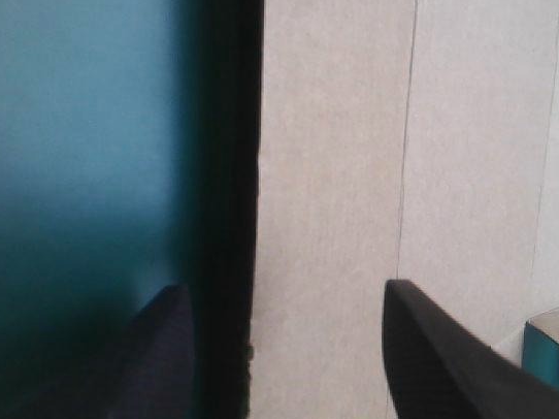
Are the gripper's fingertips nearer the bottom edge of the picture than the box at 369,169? yes
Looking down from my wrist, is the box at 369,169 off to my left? no
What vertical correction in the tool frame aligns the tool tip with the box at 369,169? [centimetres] up 0.9cm
